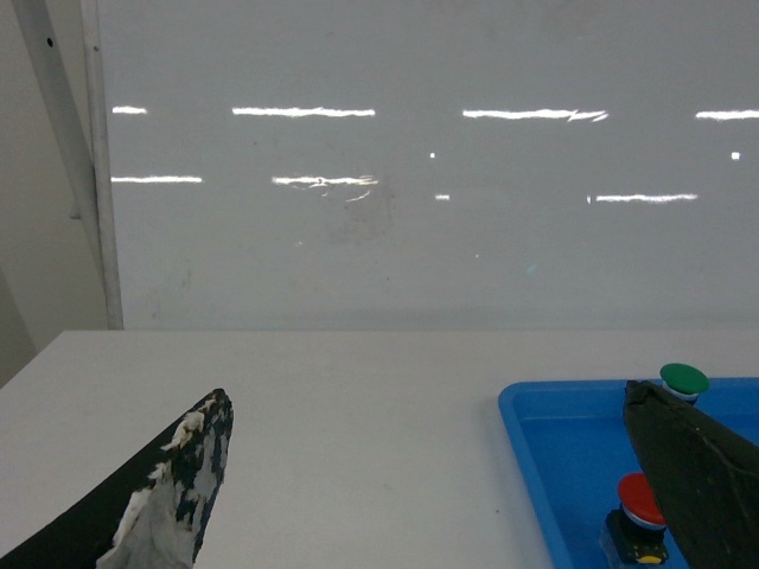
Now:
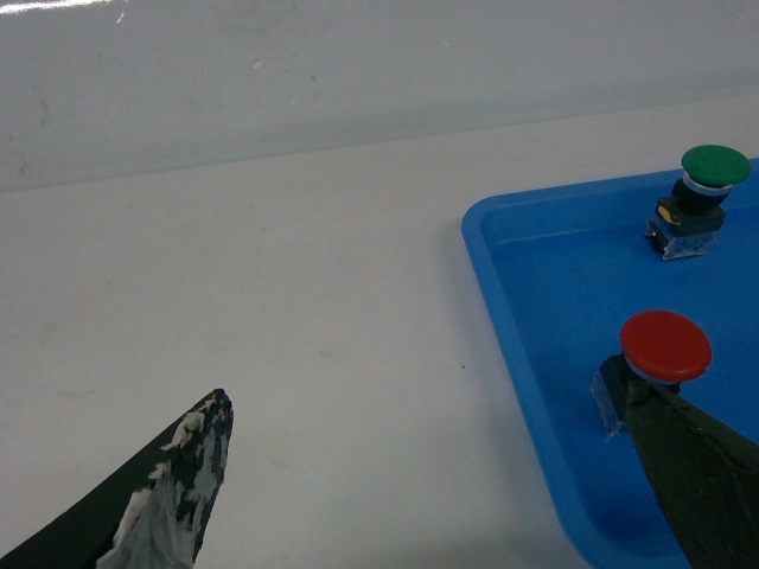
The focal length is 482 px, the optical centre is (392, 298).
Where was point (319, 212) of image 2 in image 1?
[383, 377]
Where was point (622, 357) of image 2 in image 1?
[620, 508]
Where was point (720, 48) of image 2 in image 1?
[689, 293]
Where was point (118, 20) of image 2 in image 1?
[259, 226]
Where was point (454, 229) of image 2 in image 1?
[490, 404]
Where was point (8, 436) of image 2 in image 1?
hidden
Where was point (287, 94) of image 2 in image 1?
[366, 287]
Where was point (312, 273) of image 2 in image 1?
[378, 423]
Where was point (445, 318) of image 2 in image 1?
[483, 471]
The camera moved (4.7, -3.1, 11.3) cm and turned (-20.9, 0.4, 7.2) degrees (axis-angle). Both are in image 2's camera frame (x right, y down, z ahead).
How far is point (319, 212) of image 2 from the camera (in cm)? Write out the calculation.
Same point in image 1: (383, 377)
Lens distortion: small
Without the rotation = (383, 377) rotated by (20.9, -0.4, -7.2) degrees = (378, 200)
Shift in x = 378 − 319 = 59 px
Pixels from centre = 378 − 392 = -14 px
Depth = (focal length × move right − pixels from centre × move ahead) / shift = (482 × 4.7 − (-14) × 11.3) / 59 = (2265.4 − (-158.2)) / 59 = 2423.6 / 59 = 41.1 cm
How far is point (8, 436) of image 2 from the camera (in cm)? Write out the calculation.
Same point in image 1: hidden, so can't triangulate
Depth by eye ≈ 28.8 cm
